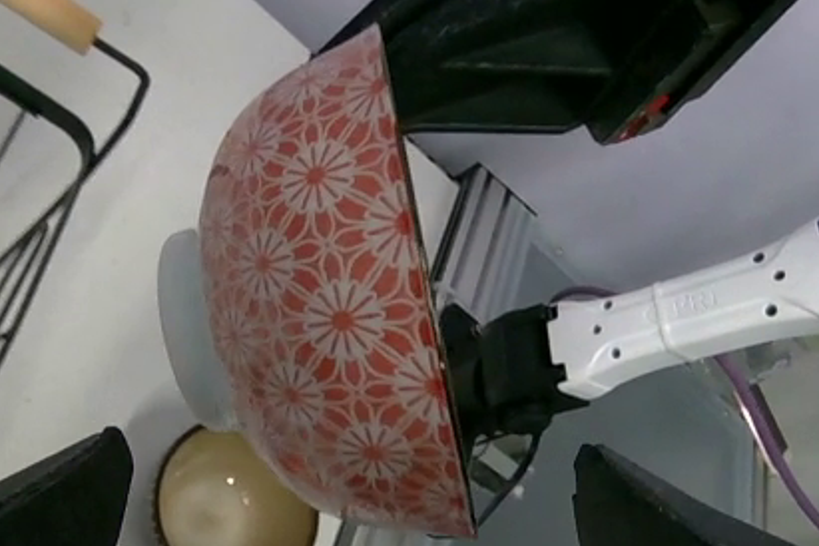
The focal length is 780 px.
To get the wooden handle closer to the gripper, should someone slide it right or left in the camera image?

right

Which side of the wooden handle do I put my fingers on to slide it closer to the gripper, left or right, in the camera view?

left

